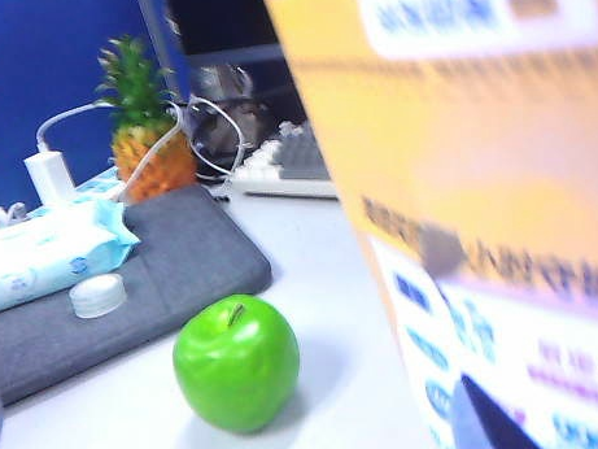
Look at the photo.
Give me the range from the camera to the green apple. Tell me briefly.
Along the camera's viewing axis, the green apple is 357 mm out.
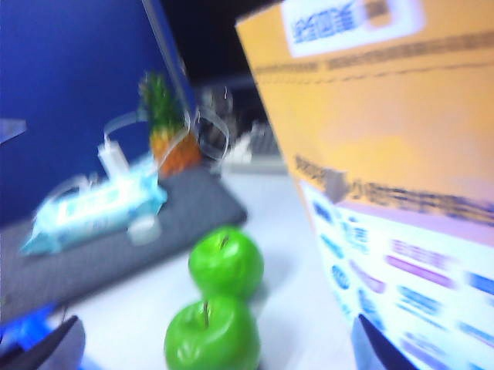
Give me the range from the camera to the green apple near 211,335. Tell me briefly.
Along the camera's viewing axis, the green apple near 211,335 is 274 mm out.
